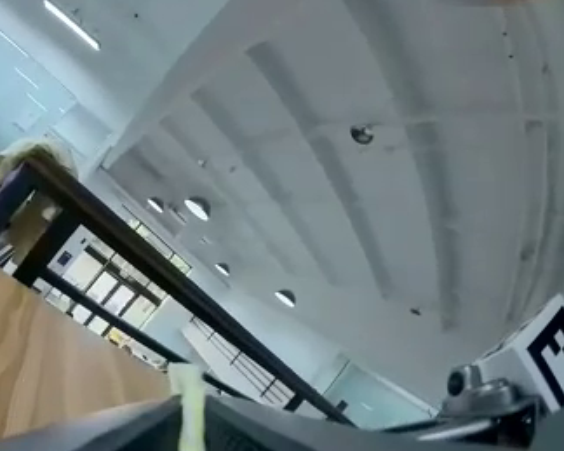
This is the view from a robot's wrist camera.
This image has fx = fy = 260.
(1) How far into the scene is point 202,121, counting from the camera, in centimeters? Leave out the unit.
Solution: 423.0
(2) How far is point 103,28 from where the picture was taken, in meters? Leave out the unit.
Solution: 3.201
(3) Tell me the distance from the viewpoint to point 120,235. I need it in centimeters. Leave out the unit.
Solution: 58.2
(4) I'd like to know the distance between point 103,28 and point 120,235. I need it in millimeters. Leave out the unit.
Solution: 4792
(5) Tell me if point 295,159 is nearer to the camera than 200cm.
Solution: No
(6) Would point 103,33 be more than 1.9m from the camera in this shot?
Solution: Yes
